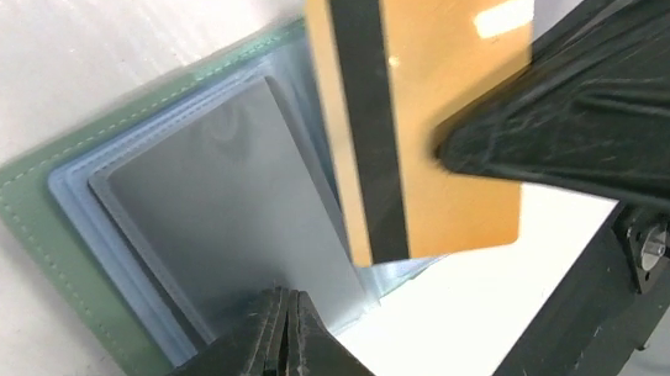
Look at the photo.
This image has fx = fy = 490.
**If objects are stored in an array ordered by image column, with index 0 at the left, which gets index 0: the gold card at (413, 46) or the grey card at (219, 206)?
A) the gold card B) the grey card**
B

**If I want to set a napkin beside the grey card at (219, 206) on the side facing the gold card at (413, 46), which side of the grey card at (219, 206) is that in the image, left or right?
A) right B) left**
A

